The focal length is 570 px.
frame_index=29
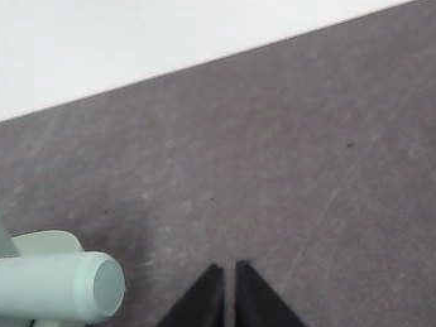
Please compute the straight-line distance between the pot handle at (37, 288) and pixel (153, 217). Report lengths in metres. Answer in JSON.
{"value_m": 0.229}
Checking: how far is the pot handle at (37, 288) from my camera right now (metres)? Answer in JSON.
{"value_m": 0.259}
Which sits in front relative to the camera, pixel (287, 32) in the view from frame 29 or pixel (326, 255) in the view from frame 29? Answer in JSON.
{"value": "pixel (326, 255) in the view from frame 29"}
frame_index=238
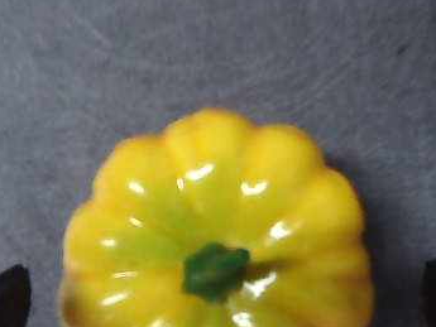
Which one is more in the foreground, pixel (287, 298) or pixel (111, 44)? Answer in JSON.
{"value": "pixel (287, 298)"}
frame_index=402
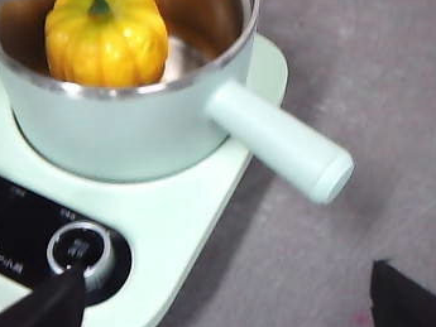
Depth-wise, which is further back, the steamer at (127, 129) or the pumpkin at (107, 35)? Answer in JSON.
{"value": "pumpkin"}
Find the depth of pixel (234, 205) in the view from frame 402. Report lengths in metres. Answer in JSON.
{"value_m": 0.406}
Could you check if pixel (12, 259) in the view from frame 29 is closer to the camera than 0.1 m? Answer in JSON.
{"value": false}
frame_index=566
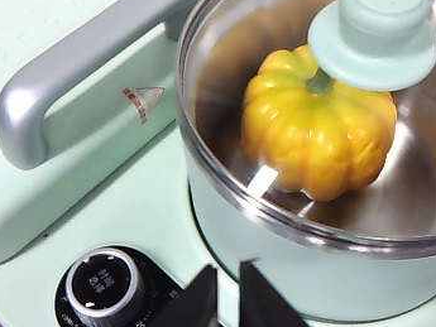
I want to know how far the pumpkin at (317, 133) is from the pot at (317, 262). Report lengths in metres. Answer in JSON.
{"value_m": 0.075}
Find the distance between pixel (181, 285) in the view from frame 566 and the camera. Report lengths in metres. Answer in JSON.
{"value_m": 0.280}
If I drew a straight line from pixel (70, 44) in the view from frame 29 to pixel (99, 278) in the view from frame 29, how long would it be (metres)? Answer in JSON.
{"value_m": 0.553}
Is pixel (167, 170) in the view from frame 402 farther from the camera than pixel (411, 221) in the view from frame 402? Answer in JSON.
{"value": false}
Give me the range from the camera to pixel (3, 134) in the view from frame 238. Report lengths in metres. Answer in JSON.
{"value_m": 0.182}
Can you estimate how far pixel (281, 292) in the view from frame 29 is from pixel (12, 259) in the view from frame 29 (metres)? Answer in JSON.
{"value_m": 0.174}
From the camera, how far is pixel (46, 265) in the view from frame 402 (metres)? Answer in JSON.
{"value_m": 0.312}
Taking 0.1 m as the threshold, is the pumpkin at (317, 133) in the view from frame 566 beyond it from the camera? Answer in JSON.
{"value": true}
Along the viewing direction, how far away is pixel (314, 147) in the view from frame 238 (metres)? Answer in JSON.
{"value_m": 0.137}
